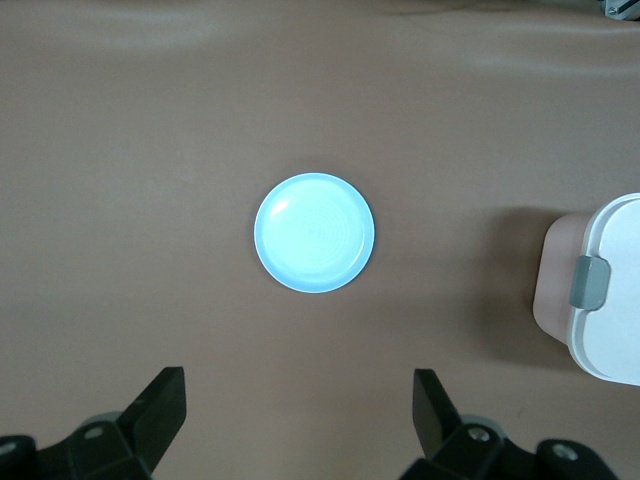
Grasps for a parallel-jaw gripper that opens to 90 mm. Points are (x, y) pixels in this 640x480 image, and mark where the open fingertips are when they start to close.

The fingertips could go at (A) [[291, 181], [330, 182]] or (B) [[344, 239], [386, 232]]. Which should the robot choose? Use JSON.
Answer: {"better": "B", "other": "too_narrow"}

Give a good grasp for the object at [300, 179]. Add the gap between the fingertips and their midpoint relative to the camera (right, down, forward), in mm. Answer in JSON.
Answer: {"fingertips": [[320, 206], [364, 178]], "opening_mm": 82, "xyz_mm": [31, -81, 611]}

